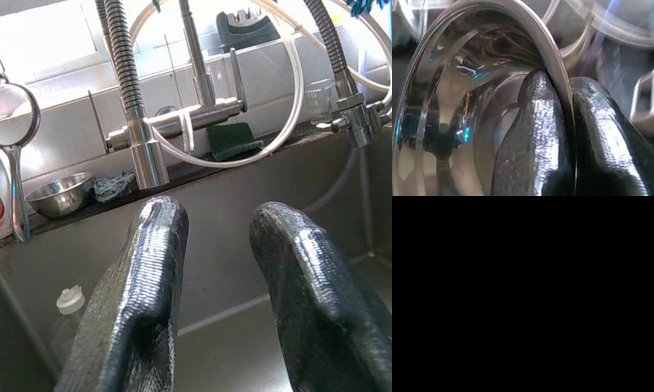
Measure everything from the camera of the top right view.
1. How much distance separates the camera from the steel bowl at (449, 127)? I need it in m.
0.172 meters
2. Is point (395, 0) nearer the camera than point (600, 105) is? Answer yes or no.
no
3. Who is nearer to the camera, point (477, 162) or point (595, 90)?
point (595, 90)
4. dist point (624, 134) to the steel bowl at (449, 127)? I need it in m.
0.132 meters
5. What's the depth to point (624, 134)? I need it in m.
0.061 meters
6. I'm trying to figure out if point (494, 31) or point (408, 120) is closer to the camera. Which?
point (494, 31)
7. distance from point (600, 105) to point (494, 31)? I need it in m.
0.086 meters
